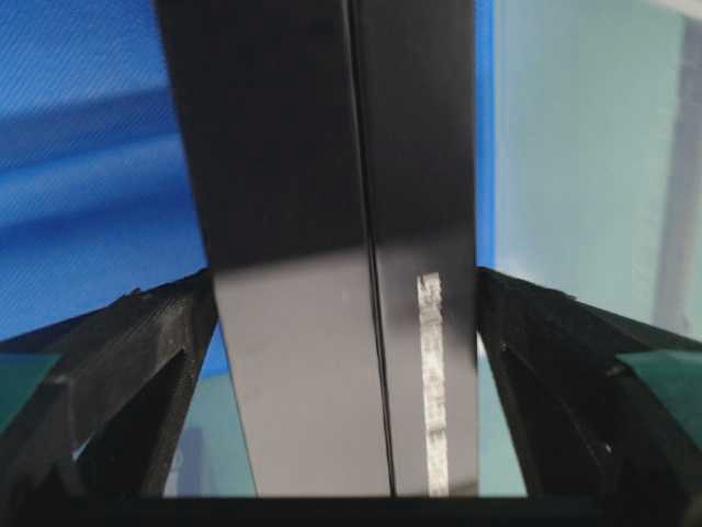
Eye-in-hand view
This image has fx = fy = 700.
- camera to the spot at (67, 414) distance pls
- 10.1 cm
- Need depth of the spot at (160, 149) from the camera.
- 21.4 cm
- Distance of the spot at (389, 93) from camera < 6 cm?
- no
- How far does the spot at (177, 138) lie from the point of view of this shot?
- 21.3 cm
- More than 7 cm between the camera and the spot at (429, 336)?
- yes
